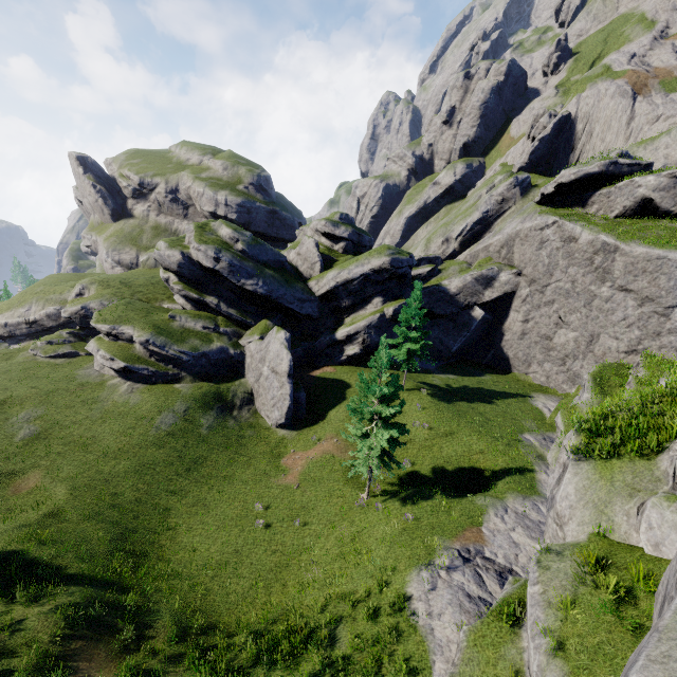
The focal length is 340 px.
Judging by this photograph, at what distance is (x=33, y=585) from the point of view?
15.2 meters

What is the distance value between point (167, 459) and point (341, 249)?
31.3 metres

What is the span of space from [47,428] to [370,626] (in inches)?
1073

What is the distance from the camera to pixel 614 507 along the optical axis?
1170 centimetres

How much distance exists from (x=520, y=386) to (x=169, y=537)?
3523 centimetres

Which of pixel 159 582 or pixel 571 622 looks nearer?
pixel 571 622

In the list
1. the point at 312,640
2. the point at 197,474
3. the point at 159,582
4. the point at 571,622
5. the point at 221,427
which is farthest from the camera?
the point at 221,427

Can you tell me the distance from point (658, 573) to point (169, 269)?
41.1 metres

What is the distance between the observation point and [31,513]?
64.4ft

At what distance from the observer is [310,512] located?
22234 mm

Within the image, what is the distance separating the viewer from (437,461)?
25266mm

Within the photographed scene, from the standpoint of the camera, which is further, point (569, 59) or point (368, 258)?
point (569, 59)

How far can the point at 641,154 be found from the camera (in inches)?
1646

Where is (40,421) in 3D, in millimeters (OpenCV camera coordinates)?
(-23284, 6493, 26469)

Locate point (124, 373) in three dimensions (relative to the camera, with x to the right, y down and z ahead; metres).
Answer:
(-20.59, 3.41, 32.53)

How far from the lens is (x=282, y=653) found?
13109 millimetres

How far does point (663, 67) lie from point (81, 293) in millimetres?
89549

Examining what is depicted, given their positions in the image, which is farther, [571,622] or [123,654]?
[123,654]

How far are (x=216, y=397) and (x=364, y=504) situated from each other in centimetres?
1803

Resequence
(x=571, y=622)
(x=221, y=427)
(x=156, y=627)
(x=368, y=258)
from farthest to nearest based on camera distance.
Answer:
1. (x=368, y=258)
2. (x=221, y=427)
3. (x=156, y=627)
4. (x=571, y=622)

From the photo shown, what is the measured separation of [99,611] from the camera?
1473 centimetres

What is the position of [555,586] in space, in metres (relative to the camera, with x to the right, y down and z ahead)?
(6.50, 7.41, 10.12)

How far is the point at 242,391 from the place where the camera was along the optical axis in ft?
111
